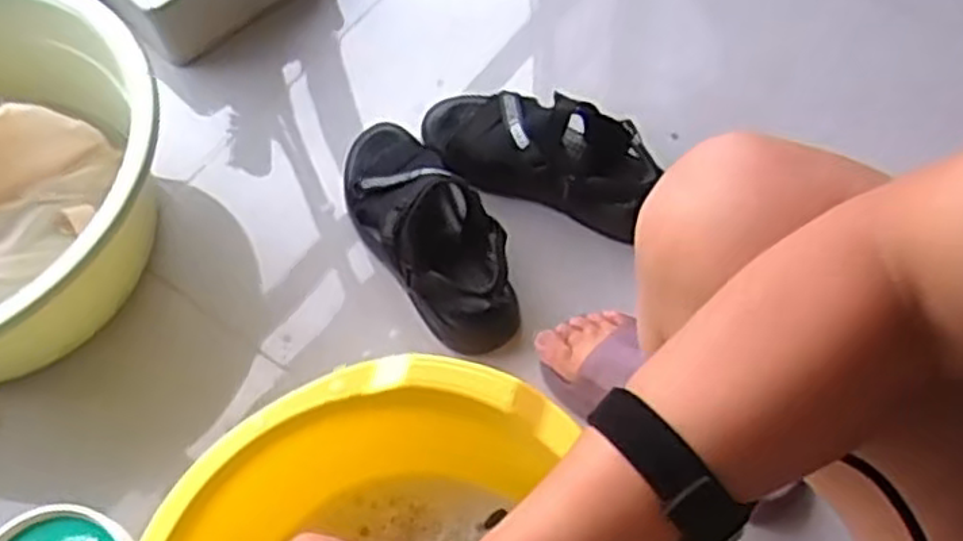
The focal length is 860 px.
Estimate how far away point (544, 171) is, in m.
0.893
